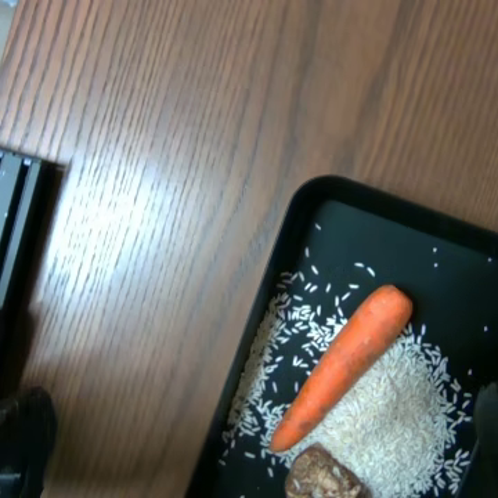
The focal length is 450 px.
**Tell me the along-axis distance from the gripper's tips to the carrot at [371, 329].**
Approx. 15.7 cm

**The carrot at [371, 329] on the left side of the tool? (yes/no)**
No

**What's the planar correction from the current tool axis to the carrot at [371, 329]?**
6.5 cm to the right, then 9.4 cm down

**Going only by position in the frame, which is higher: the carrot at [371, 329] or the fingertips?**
The carrot at [371, 329]

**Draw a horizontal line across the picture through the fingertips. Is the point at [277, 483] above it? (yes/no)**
No

